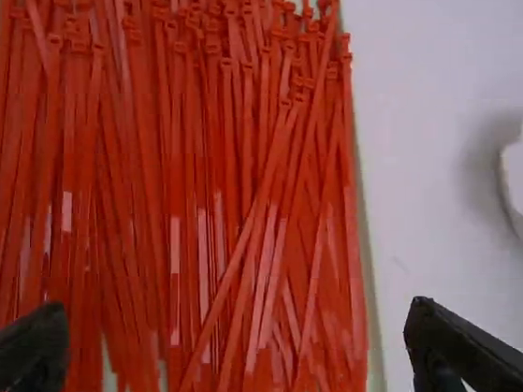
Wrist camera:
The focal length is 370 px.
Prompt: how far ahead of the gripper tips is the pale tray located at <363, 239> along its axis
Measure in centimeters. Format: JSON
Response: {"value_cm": 16.6}

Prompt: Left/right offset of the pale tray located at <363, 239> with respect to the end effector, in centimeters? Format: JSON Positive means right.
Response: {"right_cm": 9.8}

